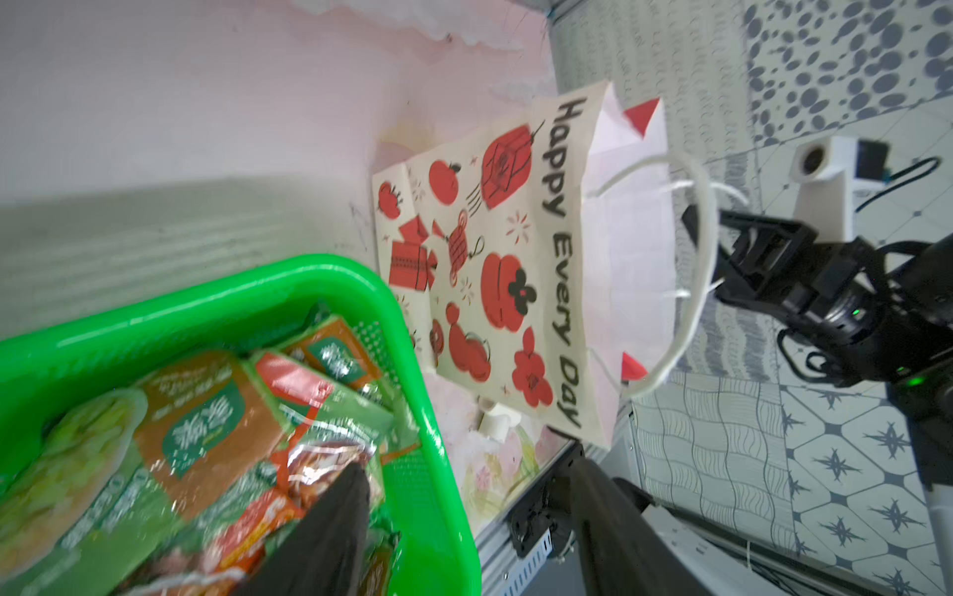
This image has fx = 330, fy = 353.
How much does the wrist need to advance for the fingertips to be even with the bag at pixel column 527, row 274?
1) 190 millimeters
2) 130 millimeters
2
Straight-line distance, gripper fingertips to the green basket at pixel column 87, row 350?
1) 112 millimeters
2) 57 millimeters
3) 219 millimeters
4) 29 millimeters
3
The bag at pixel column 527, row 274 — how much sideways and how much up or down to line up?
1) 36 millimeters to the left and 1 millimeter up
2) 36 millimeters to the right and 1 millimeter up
2
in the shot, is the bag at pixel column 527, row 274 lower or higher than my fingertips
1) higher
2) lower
1
